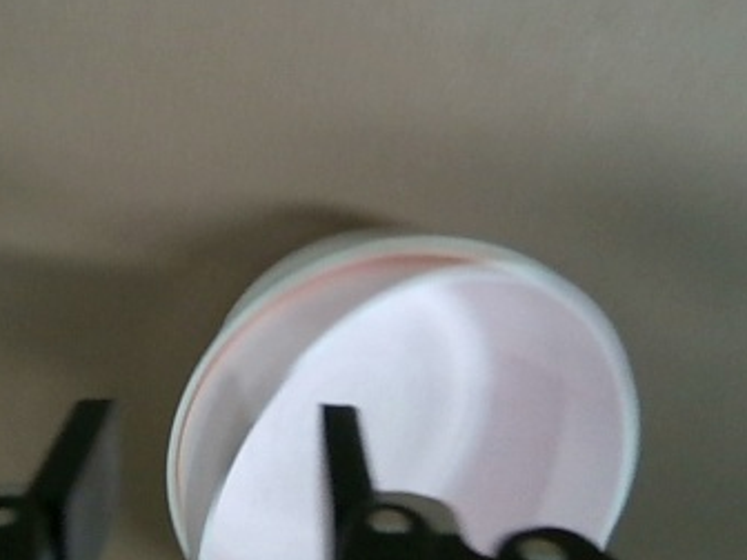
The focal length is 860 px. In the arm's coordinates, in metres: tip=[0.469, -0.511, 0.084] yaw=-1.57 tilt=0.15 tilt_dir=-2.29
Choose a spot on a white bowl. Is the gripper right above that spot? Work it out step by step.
White bowl: pixel (441, 250)
Going straight down, the gripper lands at: (209, 418)
Error right in the picture: about 0.055 m
Error up in the picture: about 0.034 m
Picture right, in the arm's axes = (cos(yaw), sin(yaw)) = (cos(-1.57), sin(-1.57)) = (0.001, -1.000)
Picture up, in the arm's axes = (-sin(yaw), cos(yaw)) = (1.000, 0.001)
Move = error right * picture right + error up * picture up = 0.055 * (0.001, -1.000) + 0.034 * (1.000, 0.001) = (0.034, -0.055) m
Goal = tip + move = (0.469, -0.511) + (0.034, -0.055) = (0.503, -0.566) m
Length of the move = sqrt(0.034^2 + (-0.055)^2) = 0.065 m
Lined up (within 0.02 m)? 0.065 >= 0.02, so no
